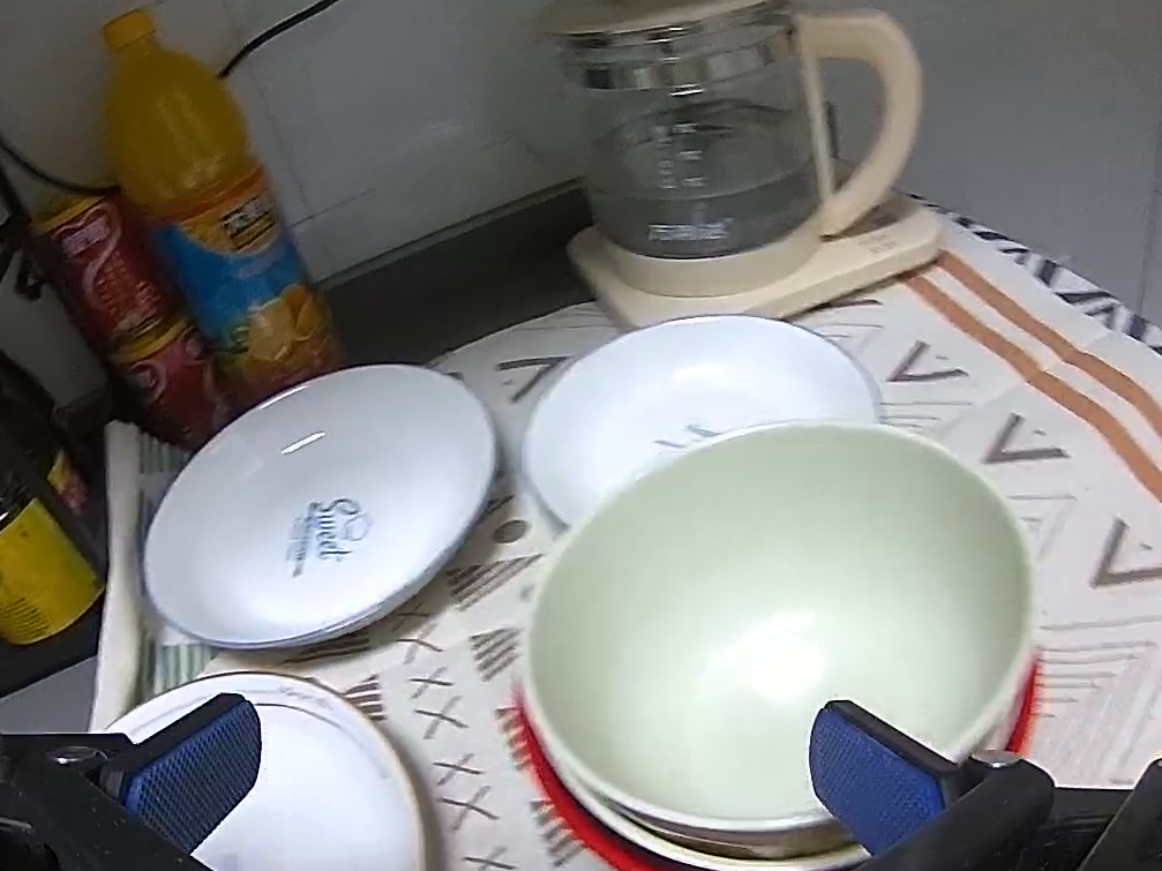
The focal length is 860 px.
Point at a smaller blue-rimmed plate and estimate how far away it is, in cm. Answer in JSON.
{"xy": [692, 405], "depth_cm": 46.1}
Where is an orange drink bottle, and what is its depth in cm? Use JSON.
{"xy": [196, 197], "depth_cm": 45.0}
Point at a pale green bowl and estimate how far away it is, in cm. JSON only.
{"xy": [773, 601], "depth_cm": 30.7}
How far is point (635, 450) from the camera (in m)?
0.453
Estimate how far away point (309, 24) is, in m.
0.489
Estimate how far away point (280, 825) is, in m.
0.339
